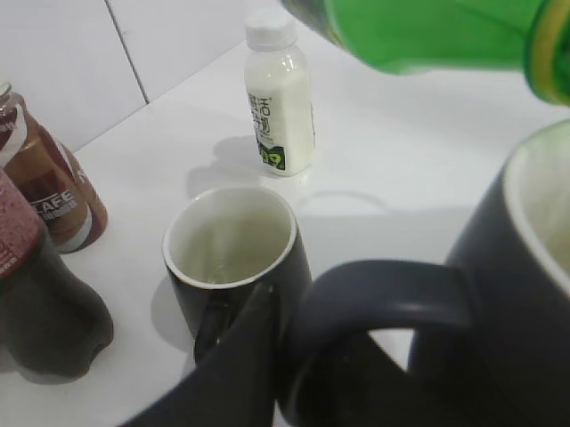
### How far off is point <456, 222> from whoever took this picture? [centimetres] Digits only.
34.8

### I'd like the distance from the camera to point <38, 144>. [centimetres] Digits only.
31.1

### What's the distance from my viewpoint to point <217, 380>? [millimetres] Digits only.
73

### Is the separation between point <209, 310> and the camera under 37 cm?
Yep

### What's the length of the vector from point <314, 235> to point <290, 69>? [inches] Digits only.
5.2

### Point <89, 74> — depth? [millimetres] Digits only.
448

